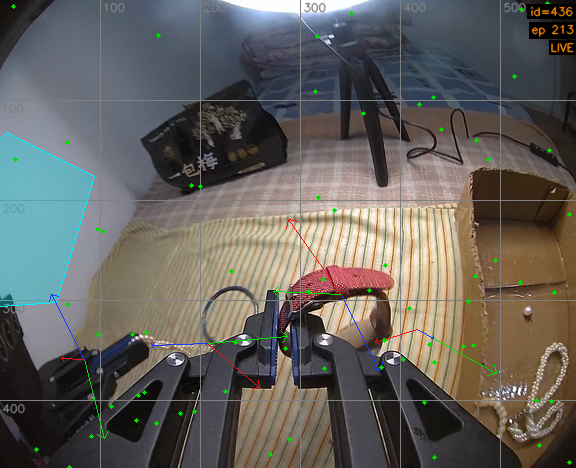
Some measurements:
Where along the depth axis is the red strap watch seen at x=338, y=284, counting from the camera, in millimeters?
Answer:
84 mm
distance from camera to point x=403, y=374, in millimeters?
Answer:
55 mm
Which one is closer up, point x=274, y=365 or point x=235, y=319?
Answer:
point x=274, y=365
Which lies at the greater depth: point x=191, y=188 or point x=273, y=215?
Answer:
point x=191, y=188
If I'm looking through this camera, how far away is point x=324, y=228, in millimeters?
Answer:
237 mm
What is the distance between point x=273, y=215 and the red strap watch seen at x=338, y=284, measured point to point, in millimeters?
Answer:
206 mm
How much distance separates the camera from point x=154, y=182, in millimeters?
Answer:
508 mm
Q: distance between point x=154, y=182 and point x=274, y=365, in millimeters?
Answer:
591 mm
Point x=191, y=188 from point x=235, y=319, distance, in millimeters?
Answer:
284 mm
